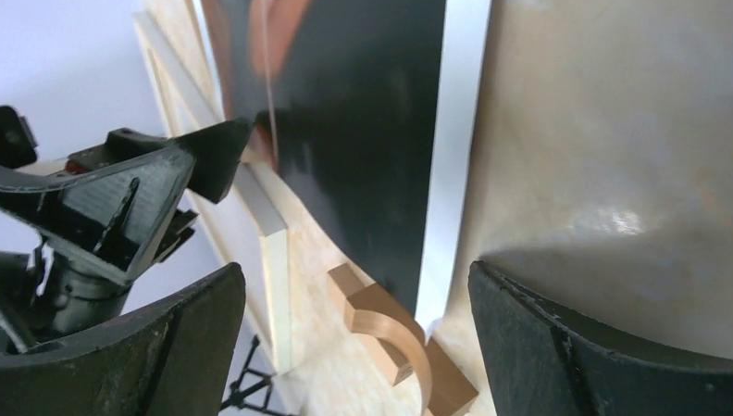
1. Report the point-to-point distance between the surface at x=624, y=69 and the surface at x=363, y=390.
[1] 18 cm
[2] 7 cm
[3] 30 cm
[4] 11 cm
3
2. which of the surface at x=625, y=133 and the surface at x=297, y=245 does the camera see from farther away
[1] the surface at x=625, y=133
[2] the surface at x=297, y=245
2
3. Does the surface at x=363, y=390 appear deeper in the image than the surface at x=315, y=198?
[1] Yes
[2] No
1
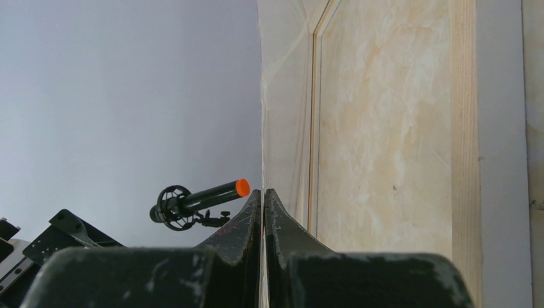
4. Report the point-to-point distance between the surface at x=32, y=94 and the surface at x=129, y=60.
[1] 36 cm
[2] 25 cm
2
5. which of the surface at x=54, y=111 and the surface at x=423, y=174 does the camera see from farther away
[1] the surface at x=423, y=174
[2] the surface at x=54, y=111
2
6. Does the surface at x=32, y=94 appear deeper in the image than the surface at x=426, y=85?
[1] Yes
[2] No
1
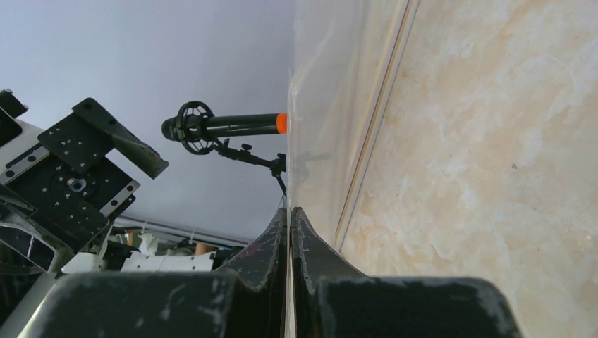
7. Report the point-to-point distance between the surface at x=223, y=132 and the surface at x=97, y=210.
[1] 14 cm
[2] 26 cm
2
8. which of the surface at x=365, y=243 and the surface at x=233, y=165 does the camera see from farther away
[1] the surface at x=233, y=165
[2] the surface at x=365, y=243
1
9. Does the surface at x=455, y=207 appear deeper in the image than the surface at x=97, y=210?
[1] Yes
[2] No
2
